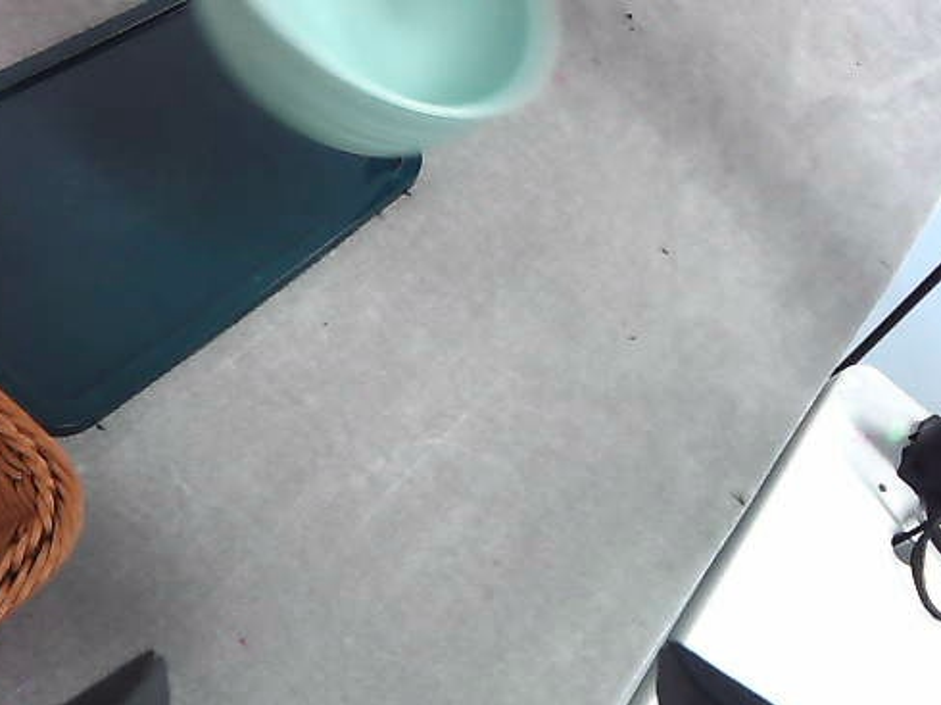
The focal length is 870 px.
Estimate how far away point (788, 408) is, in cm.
51.4
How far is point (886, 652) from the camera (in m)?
0.462
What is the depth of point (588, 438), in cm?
45.7
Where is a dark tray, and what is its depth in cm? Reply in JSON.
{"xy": [96, 206], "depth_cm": 40.7}
